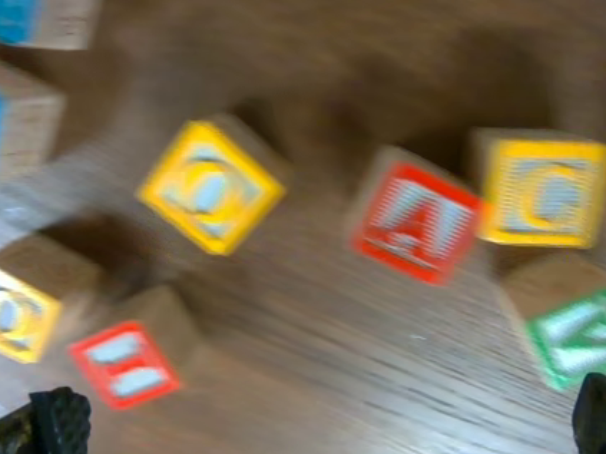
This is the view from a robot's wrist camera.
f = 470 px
A hand reaching in from which edge of the photo is less likely to knock the yellow-faced cube at <25, 288>, left or right? Answer: Right.
If a tool sweeps the red-faced cube at <417, 211> leftward in the camera image, does the red-faced cube at <417, 211> get closer to the yellow-faced cube at <25, 288>? Answer: Yes.
Which direction, right or left, is a sideways-moving arm going if it passes over the red-faced cube at <417, 211> before the green-bordered cube at <566, 301>? Answer: Right.
The green-bordered cube at <566, 301> sits toward which compass direction, west or east, if this photo was taken with the camera level and looking north? Answer: East.
If pixel rows were numbered from the bottom of the photo upward, which of the green-bordered cube at <566, 301> or the red-faced cube at <417, 211> would sit on a higher-numbered row? Answer: The red-faced cube.
Ranking the objects by how close they appear to the image's bottom edge, closest first, does the red-faced cube at <417, 211> rank above the yellow-faced cube at <25, 288>? Answer: No.
